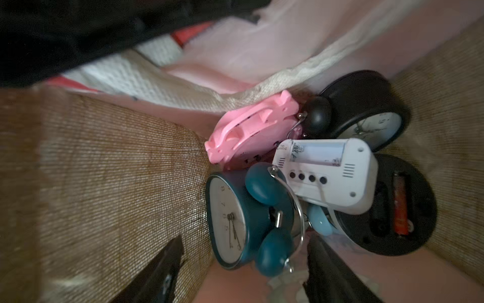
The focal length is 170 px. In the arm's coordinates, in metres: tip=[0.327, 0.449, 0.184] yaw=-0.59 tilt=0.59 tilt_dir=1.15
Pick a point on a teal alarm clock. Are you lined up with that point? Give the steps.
Teal alarm clock: at (249, 203)
Where the gripper would land: (246, 227)
Offset right in the image ≈ 0.002 m
Offset up in the image ≈ 0.016 m
Image right, in the arm's axes = (cos(yaw), sin(yaw)) = (cos(-0.59), sin(-0.59)) = (0.831, -0.556)
Image up, in the arm's axes = (-sin(yaw), cos(yaw)) = (0.556, 0.831)
Move = offset right × image right + offset up × image up = 0.002 × (0.831, -0.556) + 0.016 × (0.556, 0.831) = (0.011, 0.012) m
New position = tip + move = (0.327, 0.449) + (0.011, 0.012) = (0.338, 0.461) m
Length of the move = √(0.011² + 0.012²) = 0.016 m
Lined up (within 0.02 m)? 0.016 < 0.02, so yes
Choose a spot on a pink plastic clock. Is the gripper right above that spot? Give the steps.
Pink plastic clock: at (251, 128)
Where the gripper would land: (246, 227)
Offset right in the image ≈ 0.002 m
Offset up in the image ≈ 0.077 m
Image right, in the arm's axes = (cos(yaw), sin(yaw)) = (cos(-0.59), sin(-0.59)) = (0.831, -0.556)
Image up, in the arm's axes = (-sin(yaw), cos(yaw)) = (0.556, 0.831)
Move = offset right × image right + offset up × image up = 0.002 × (0.831, -0.556) + 0.077 × (0.556, 0.831) = (0.044, 0.063) m
New position = tip + move = (0.327, 0.449) + (0.044, 0.063) = (0.371, 0.512) m
Length of the move = √(0.044² + 0.063²) = 0.077 m
Lined up (within 0.02 m)? 0.077 ≥ 0.02, so no
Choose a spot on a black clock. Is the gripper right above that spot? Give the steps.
Black clock: at (370, 116)
Where the gripper would land: (246, 227)
Offset right in the image ≈ 0.111 m
Offset up in the image ≈ 0.086 m
Image right, in the arm's axes = (cos(yaw), sin(yaw)) = (cos(-0.59), sin(-0.59)) = (0.831, -0.556)
Image up, in the arm's axes = (-sin(yaw), cos(yaw)) = (0.556, 0.831)
Move = offset right × image right + offset up × image up = 0.111 × (0.831, -0.556) + 0.086 × (0.556, 0.831) = (0.140, 0.010) m
New position = tip + move = (0.327, 0.449) + (0.140, 0.010) = (0.467, 0.459) m
Length of the move = √(0.140² + 0.010²) = 0.140 m
Lined up (within 0.02 m)? 0.140 ≥ 0.02, so no
